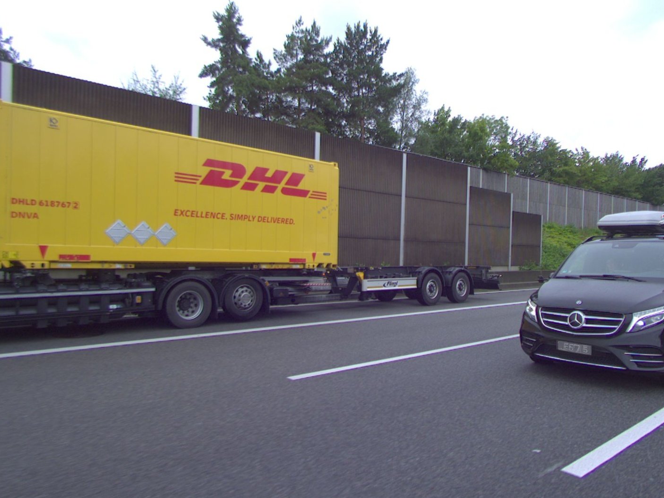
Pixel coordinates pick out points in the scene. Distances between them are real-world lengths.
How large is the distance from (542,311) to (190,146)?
7.61 m

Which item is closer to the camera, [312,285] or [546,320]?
[546,320]

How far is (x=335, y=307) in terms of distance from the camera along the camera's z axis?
13976mm

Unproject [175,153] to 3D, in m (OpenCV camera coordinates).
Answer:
(-3.22, -1.90, 9.91)

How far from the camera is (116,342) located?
27.6 feet

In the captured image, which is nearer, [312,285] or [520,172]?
[312,285]

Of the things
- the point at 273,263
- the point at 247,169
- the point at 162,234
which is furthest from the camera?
the point at 273,263

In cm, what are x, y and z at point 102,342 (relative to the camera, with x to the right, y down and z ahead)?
(-395, 156, 829)

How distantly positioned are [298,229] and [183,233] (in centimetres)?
289

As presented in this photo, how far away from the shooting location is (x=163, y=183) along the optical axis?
978 centimetres

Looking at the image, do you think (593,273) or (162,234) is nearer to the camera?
(593,273)

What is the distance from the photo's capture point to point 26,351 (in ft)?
25.1

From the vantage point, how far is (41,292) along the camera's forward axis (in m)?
8.48

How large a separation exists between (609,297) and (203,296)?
8.04m

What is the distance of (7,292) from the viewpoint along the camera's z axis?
323 inches

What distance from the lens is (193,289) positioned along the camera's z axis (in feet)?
33.7

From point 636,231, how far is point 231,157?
8.18m

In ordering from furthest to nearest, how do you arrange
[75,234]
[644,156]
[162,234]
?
[644,156], [162,234], [75,234]

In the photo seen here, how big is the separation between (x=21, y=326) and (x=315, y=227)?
6496mm

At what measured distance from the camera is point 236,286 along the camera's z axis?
1109 centimetres

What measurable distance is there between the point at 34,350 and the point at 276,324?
4.47 m

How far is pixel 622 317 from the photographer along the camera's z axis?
5477 millimetres

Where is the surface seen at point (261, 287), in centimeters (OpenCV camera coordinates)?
(-167, 88, 1128)
